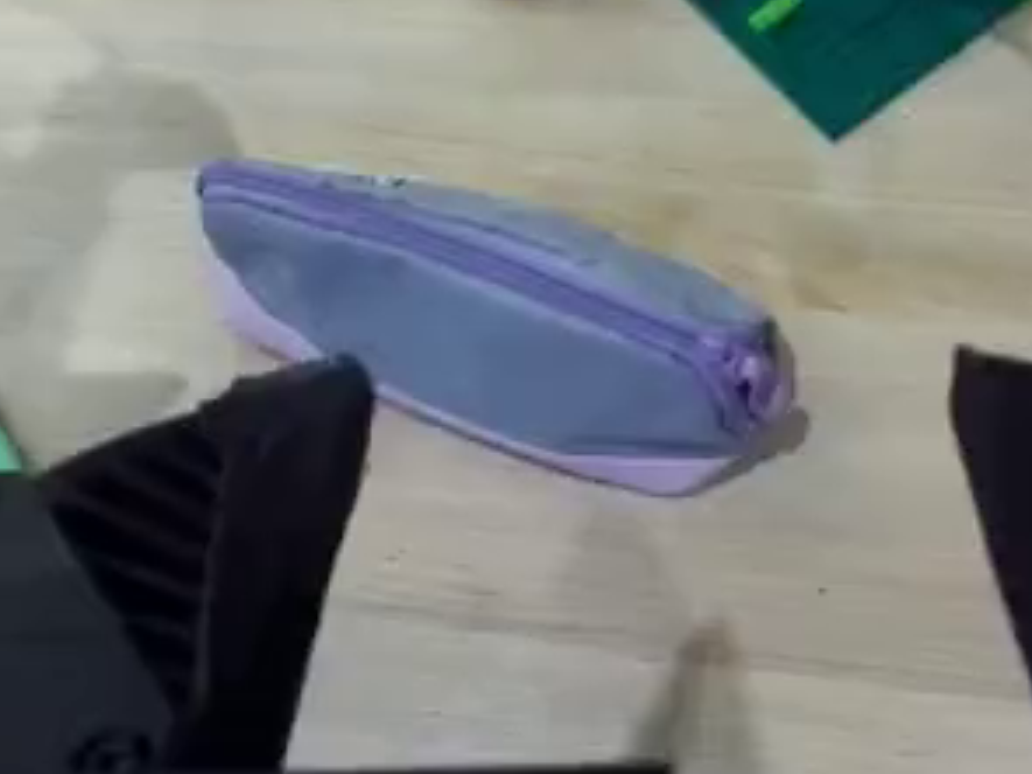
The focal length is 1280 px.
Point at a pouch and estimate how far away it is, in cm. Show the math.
Position in the image: (547, 337)
Edge pixels: (200, 204), (768, 423)
Apparent size = √((768 − 200)² + (423 − 204)²) = 609 px
Real size ≈ 20.7 cm
Depth = focal length × real size / apparent size = 1280 × 20.7 / 609 = 43.5 cm
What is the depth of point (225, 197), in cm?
43.2
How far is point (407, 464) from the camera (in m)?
0.485
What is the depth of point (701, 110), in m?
0.538
